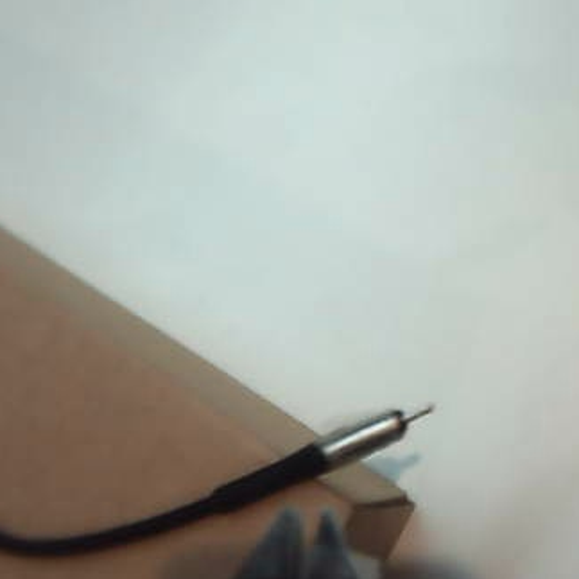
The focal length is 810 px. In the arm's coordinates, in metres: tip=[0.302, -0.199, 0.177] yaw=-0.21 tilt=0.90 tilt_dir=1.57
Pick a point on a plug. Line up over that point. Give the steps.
Plug: pixel (375, 427)
Spot straight below the gripper: (484, 538)
Error right in the picture ≈ -0.012 m
Error up in the picture ≈ 0.021 m
Picture right, in the arm's axes = (cos(yaw), sin(yaw)) = (cos(-0.21), sin(-0.21)) = (0.978, -0.208)
Picture up, in the arm's axes = (-sin(yaw), cos(yaw)) = (0.208, 0.978)
Move = error right × picture right + error up × picture up = -0.012 × (0.978, -0.208) + 0.021 × (0.208, 0.978) = (-0.007, 0.023) m
New position = tip + move = (0.302, -0.199) + (-0.007, 0.023) = (0.295, -0.176) m
Distance to move = √((-0.007)² + 0.023²) = 0.024 m
Already lined up (within 0.02 m)? 0.024 ≥ 0.02, so no
